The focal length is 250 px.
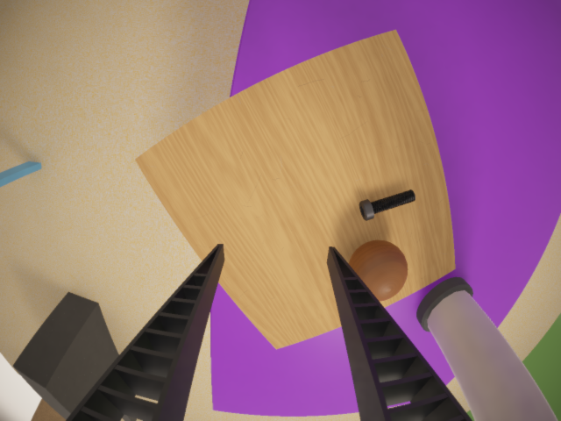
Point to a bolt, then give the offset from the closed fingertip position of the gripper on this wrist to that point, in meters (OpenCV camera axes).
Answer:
[385, 203], offset (0.097, -0.028, 0.088)

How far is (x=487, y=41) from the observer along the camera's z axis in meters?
0.159

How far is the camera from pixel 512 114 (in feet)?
0.621

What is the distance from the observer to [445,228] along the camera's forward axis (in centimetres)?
24.1

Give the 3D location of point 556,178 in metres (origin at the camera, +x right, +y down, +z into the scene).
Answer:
(0.443, -0.051, 0.222)

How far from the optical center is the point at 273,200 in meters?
0.221

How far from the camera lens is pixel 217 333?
0.289 m

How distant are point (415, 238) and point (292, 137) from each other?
170mm

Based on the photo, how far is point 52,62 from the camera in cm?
66.1

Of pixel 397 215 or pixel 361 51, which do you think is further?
pixel 397 215

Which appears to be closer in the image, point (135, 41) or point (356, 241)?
point (356, 241)

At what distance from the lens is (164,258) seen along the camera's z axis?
1.060 metres

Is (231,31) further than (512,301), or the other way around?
(231,31)

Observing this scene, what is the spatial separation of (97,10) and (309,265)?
1.253 metres

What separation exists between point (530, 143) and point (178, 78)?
98.5 cm

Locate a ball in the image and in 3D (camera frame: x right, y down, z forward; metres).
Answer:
[380,267], at (0.084, 0.048, 0.194)

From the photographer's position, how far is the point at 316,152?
20.6 cm

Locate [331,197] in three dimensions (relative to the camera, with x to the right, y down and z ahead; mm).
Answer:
(46, -11, 222)

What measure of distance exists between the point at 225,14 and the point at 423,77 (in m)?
0.836
